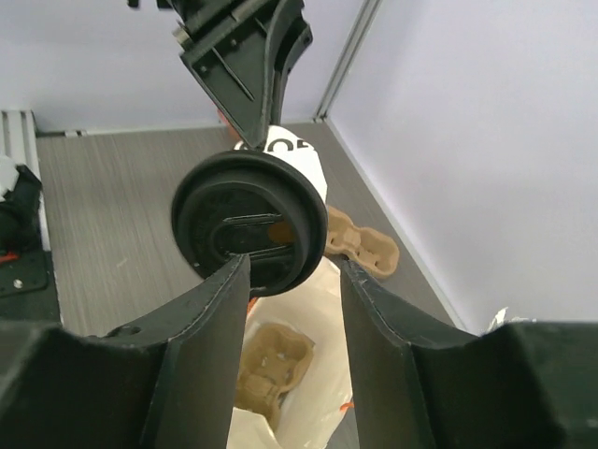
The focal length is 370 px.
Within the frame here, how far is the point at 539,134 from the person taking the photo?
621 mm

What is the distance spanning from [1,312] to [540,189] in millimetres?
886

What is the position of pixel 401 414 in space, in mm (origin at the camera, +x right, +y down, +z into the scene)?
(18, 35, 66)

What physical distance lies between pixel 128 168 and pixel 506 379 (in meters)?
0.819

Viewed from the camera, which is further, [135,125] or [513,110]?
[135,125]

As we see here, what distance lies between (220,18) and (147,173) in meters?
0.557

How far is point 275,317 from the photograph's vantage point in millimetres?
607

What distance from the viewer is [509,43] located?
63.6cm

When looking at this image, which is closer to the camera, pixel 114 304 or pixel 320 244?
pixel 320 244

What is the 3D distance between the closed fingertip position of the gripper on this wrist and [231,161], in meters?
0.068

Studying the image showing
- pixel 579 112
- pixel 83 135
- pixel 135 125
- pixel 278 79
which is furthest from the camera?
pixel 135 125

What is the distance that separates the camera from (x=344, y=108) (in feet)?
3.412

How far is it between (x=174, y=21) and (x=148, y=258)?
46.8cm

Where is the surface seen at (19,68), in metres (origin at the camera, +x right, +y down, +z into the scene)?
(-0.528, -0.291, 0.680)

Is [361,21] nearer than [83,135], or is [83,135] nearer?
[83,135]

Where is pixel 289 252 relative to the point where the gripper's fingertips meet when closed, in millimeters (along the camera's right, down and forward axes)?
(-3, -3, 47)

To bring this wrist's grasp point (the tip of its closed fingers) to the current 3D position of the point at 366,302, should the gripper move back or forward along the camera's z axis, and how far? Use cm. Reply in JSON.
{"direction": "back", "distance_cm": 5.4}

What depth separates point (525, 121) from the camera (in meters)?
0.636

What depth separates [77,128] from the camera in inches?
32.43

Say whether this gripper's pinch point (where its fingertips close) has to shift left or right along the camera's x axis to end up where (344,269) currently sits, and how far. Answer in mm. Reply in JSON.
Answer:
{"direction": "right", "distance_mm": 19}

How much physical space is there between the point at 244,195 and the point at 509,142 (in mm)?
651

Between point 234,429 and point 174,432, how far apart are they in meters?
0.306

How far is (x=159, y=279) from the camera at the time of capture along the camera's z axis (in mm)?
639

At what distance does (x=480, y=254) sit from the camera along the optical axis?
2.476ft

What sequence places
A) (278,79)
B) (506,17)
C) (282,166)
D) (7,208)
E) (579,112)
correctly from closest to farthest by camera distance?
1. (282,166)
2. (278,79)
3. (7,208)
4. (579,112)
5. (506,17)

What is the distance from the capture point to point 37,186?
539 mm

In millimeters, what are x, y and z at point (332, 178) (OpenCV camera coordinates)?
(81, -117, 938)
